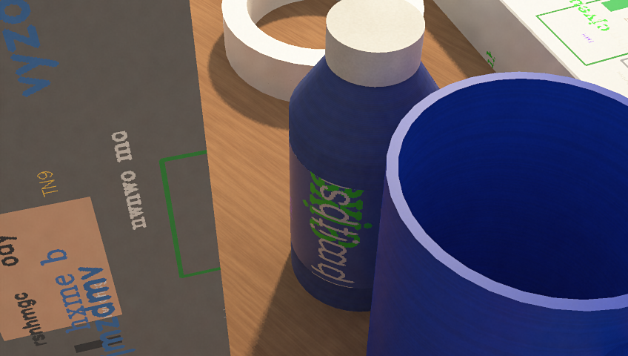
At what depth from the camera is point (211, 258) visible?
0.512 ft

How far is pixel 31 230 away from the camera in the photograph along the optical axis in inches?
5.42

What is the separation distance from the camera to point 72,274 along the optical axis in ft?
0.486

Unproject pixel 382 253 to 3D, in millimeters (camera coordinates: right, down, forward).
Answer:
(18, 20, 223)

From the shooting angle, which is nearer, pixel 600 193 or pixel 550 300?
pixel 550 300

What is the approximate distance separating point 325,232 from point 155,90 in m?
0.169

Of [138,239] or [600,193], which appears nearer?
[138,239]

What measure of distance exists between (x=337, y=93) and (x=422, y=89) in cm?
2.7

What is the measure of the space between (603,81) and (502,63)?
0.065 metres

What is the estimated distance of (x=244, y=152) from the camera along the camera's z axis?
1.231 ft

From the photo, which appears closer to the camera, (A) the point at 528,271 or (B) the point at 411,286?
(B) the point at 411,286

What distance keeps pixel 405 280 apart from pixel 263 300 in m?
0.121

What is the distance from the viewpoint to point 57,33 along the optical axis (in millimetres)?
113

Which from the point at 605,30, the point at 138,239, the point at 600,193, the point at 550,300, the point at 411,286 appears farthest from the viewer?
the point at 605,30

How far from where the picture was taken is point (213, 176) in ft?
1.196

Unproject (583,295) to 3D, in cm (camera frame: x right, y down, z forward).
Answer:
(9.0, 3.9, 27.9)

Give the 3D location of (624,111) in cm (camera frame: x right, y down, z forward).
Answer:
(8.5, -1.8, 22.9)

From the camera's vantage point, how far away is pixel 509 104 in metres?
0.242

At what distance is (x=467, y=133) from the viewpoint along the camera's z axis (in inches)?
9.74

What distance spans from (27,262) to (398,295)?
0.103 metres

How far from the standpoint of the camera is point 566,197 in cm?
26.2

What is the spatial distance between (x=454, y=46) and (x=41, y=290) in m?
0.319

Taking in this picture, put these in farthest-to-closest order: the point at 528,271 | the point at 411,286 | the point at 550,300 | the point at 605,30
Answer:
the point at 605,30
the point at 528,271
the point at 411,286
the point at 550,300
